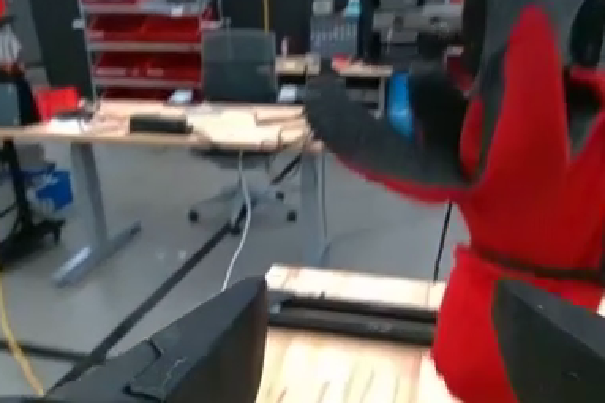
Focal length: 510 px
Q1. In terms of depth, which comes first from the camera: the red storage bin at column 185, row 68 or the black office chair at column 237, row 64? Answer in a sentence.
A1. Between the red storage bin at column 185, row 68 and the black office chair at column 237, row 64, the one that comes first in depth is the black office chair.

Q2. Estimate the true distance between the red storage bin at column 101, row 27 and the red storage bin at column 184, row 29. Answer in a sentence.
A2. The direct distance between the red storage bin at column 101, row 27 and the red storage bin at column 184, row 29 works out to 82.9 cm.

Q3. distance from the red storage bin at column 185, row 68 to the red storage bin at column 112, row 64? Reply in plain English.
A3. Straight-line distance, the red storage bin at column 185, row 68 to the red storage bin at column 112, row 64: 75.5 cm.

